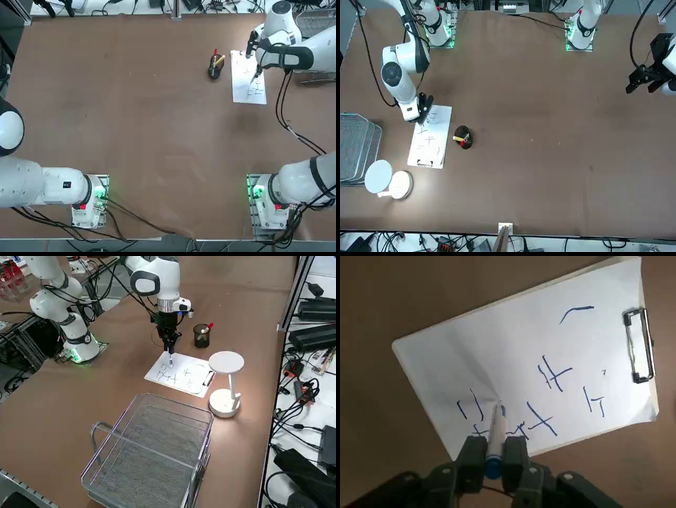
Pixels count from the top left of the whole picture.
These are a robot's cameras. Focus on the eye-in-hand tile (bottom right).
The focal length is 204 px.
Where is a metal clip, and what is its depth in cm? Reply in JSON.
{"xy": [640, 345], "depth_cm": 25.7}
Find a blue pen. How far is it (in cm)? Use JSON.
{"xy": [496, 432], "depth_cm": 15.9}
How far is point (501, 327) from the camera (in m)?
0.25
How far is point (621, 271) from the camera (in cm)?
23.0
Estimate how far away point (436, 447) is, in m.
0.30
